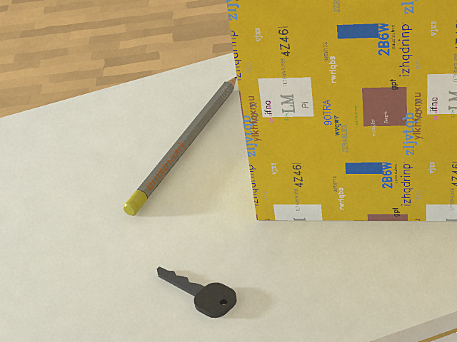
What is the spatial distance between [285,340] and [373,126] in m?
0.117

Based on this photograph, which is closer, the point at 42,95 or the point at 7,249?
the point at 7,249

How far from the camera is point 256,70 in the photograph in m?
0.468

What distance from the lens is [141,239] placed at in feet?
1.744

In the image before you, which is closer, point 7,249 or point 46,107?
point 7,249

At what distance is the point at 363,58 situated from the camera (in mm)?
455

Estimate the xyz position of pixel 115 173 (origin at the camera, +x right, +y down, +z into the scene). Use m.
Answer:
(-0.070, 0.002, 0.583)

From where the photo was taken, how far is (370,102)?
0.470 meters

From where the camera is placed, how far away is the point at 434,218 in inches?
20.13

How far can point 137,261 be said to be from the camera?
51.7 cm

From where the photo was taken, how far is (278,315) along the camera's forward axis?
1.551ft

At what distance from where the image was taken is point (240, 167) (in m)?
0.573

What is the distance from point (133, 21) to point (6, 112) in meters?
0.311

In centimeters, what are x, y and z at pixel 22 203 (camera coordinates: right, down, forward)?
(-12.5, 2.0, 57.1)

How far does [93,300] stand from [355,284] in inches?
5.41

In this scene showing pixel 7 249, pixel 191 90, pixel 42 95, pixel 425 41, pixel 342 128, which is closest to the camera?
pixel 425 41

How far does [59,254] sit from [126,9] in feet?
4.016
